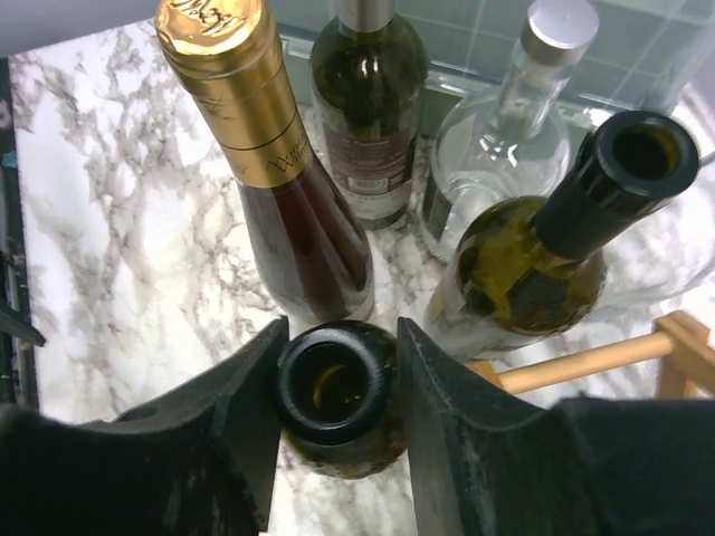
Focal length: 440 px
For someone behind the camera facing the same way, is the silver cap located at (560,28) on their right-hand side?
Yes

For someone being photographed and looking back at this camera, is the silver cap located at (560,28) on their right or left?
Left

If y increases upward from the bottom of the image, is the y of the silver cap located at (560,28) minus the y of the wine bottle located at (525,274) positive or negative?
Positive

